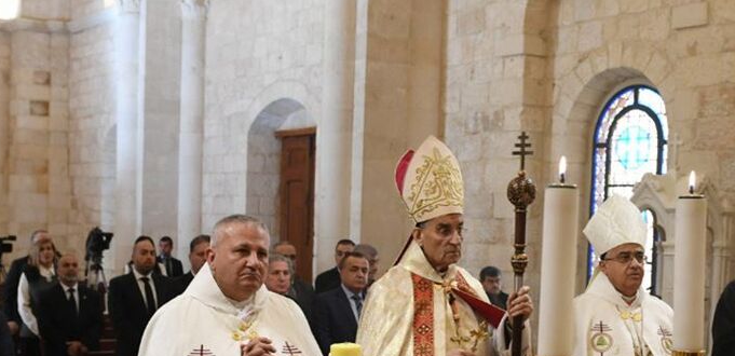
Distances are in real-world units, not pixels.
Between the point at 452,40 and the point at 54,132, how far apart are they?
1062 cm

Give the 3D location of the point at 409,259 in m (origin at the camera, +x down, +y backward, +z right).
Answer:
(0.33, -4.03, 0.17)

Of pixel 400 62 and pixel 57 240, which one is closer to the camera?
pixel 400 62

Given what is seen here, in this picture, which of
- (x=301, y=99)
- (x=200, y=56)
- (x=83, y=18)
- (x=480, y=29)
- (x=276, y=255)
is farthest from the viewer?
(x=83, y=18)

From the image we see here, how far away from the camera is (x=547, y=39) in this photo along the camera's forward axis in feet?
30.2

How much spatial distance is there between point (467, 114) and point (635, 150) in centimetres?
187

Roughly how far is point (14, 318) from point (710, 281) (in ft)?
18.7

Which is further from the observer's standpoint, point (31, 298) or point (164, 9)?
point (164, 9)

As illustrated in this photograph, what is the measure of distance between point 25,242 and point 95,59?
340cm

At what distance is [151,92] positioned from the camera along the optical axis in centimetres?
1447

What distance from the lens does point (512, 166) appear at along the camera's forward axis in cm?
933

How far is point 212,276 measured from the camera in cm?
393

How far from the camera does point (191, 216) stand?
1434cm

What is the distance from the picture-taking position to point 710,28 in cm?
748

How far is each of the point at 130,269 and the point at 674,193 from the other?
14.3ft

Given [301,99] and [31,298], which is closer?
[31,298]

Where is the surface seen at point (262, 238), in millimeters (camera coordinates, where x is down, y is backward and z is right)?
(228, -3816, -389)

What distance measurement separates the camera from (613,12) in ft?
28.0

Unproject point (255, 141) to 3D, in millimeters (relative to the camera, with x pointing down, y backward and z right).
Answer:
(-472, -13315, -1456)

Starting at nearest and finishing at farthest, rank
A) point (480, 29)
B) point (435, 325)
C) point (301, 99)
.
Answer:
1. point (435, 325)
2. point (480, 29)
3. point (301, 99)

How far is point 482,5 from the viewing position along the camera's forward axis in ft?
31.7

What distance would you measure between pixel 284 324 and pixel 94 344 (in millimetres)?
4554

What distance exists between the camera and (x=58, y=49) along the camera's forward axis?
60.1 ft
